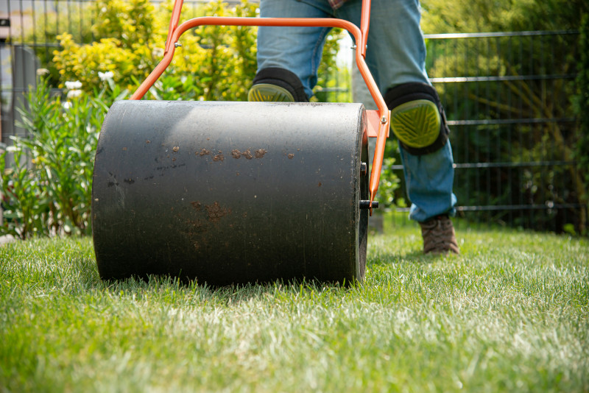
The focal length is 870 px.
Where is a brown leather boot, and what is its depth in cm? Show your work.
Position in the image: (439, 236)
Opposite edges: (429, 219), (448, 252)
Size in the image = √((448 − 429)² + (252 − 219)²) = 38 px
Actual size ≈ 11.3 cm
Distance = focal length × actual size / size in the image = 870 × 11.3 / 38 = 258.7 cm
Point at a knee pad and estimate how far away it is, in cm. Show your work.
Position in the image: (417, 118)
Opposite edges: (402, 84), (432, 152)
Size in the image = √((432 − 402)² + (152 − 84)²) = 74 px
Actual size ≈ 20.5 cm
Distance = focal length × actual size / size in the image = 870 × 20.5 / 74 = 241.0 cm
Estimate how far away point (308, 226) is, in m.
1.85
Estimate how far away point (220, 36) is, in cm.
355.3
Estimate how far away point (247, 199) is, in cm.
185.5
